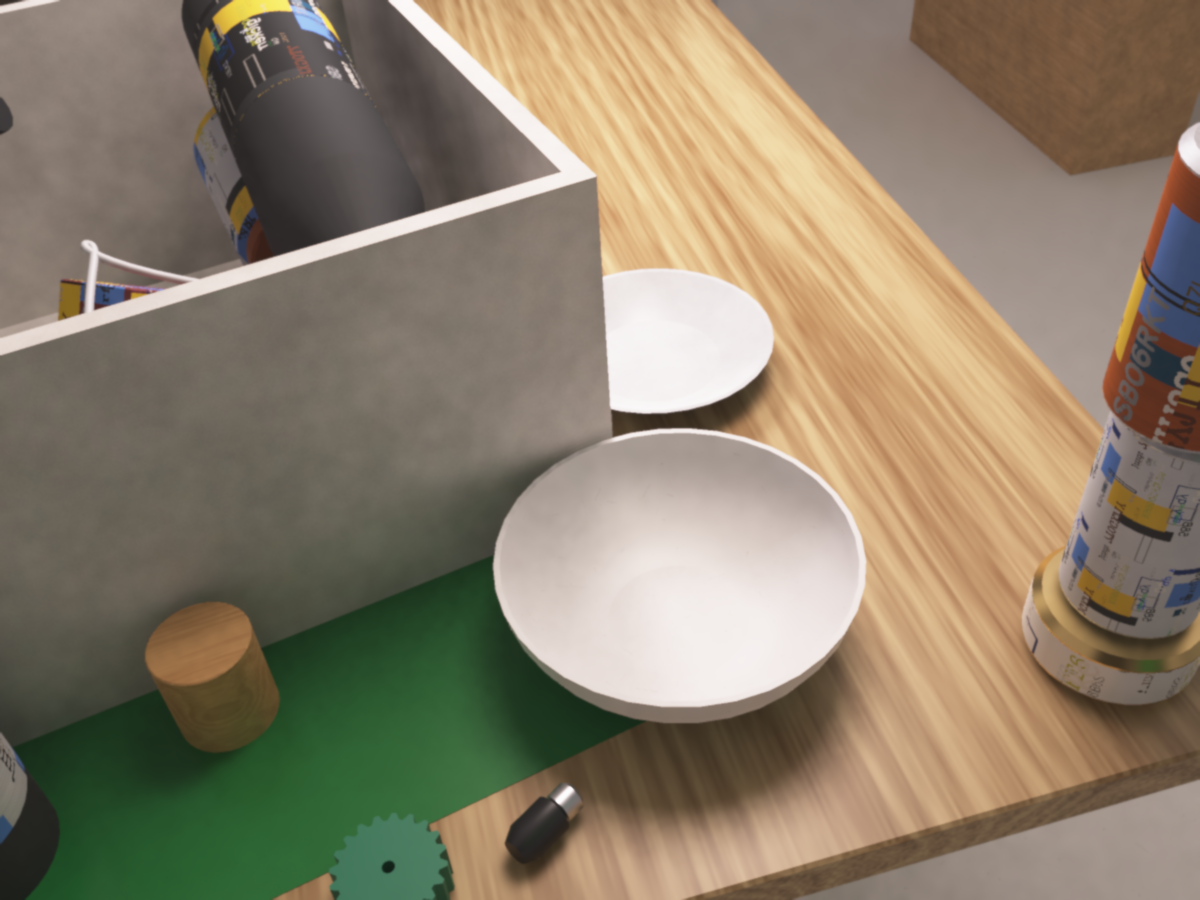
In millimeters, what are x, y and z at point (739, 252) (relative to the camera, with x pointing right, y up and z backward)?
(107, 151, -876)

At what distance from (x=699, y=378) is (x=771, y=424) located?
2.44 inches

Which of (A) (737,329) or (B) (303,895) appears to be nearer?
(B) (303,895)

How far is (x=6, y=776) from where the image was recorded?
49.5 cm

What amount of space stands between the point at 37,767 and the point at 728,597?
362 mm

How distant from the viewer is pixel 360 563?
613 mm

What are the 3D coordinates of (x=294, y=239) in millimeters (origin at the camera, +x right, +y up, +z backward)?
(-160, 110, -596)

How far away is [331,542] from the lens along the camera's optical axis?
1.950 feet

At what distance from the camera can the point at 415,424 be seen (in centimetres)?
57.3

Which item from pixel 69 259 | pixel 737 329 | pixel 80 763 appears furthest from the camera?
pixel 69 259

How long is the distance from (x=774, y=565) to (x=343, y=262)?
0.928 ft

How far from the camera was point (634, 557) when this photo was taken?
64.3cm

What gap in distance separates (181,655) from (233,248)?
442 mm

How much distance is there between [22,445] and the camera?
18.95 inches

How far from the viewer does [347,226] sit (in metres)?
0.584

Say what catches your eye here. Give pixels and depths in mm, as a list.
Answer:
- plate (680, 339): 792 mm
- can (1136, 538): 507 mm

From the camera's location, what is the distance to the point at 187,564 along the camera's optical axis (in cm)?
56.0

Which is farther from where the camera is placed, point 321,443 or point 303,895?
point 321,443
